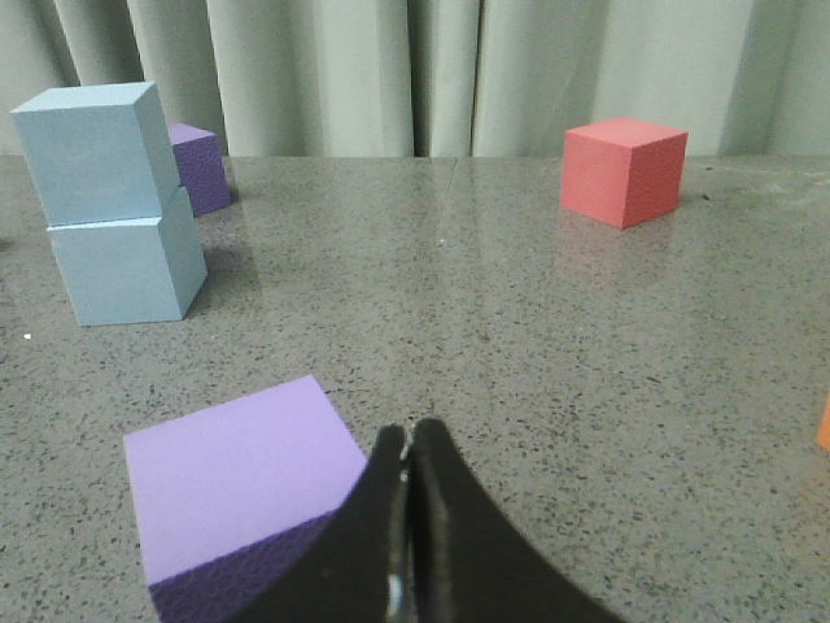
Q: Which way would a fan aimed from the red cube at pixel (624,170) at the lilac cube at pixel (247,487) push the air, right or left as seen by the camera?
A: Left.
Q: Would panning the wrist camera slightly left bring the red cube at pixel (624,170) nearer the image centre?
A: No.
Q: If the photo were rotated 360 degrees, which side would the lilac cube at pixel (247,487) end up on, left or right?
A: Left.
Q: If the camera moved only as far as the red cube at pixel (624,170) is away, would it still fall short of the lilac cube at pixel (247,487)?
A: No.
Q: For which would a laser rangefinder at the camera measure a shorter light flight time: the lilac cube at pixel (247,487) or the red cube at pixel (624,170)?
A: The lilac cube.
